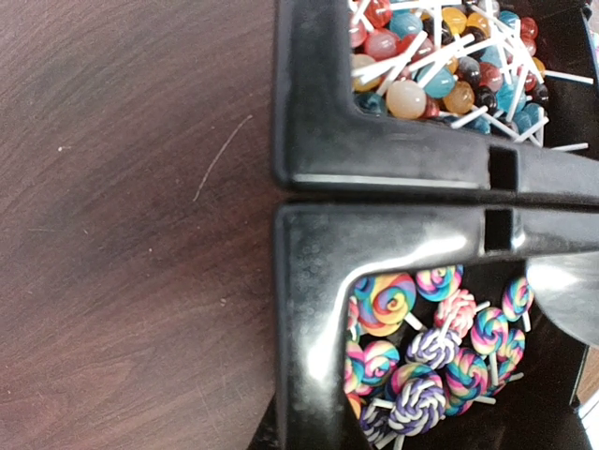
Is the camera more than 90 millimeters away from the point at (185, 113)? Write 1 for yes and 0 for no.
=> 1
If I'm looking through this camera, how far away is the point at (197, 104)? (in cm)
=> about 16 centimeters
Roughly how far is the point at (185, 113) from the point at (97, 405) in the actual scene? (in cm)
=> about 20 centimeters
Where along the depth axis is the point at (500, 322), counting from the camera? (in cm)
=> about 14 centimeters
